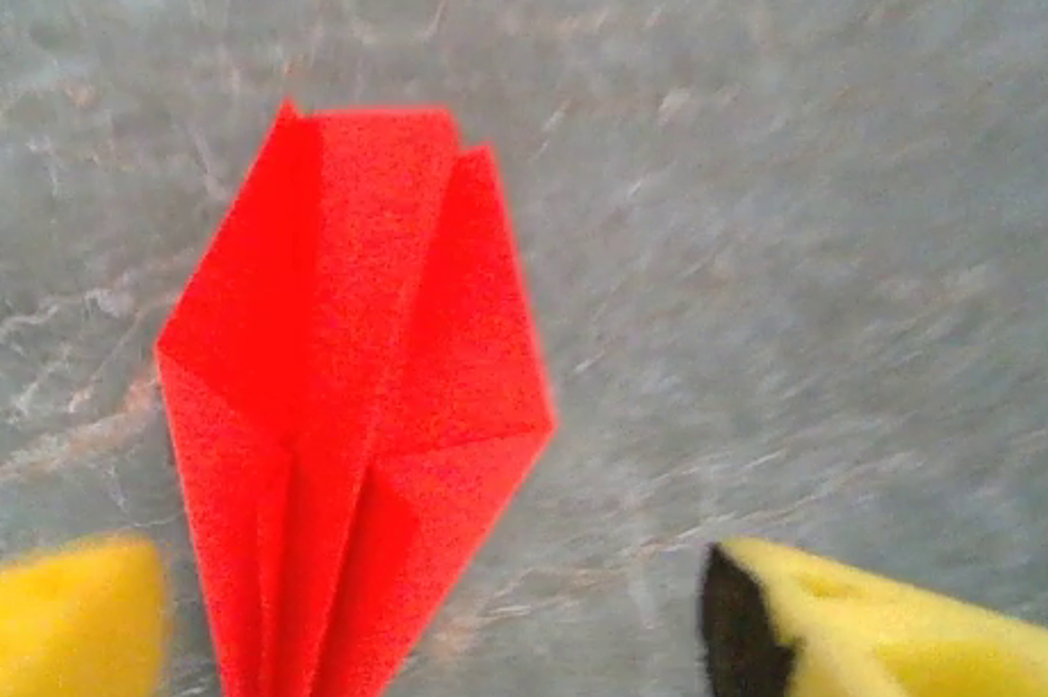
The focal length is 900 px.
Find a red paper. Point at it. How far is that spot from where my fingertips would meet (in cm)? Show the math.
Where the fingertips would meet: at (422, 589), depth ≈ 9.4 cm
Red paper: at (354, 367), depth ≈ 25.3 cm
Forward = object depth − fingertip depth = 25.3 − 9.4 = 15.9 cm
Right of the fingertips ≈ -1.7 cm
Down from the fingertips ≈ -0.4 cm
Straight-line distance = √(forward² + right² + down²) = √(15.9² + (-1.7)² + (-0.4)²) = 16.0 cm
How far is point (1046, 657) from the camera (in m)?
0.066
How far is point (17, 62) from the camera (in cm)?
28.2
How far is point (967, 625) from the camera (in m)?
0.071
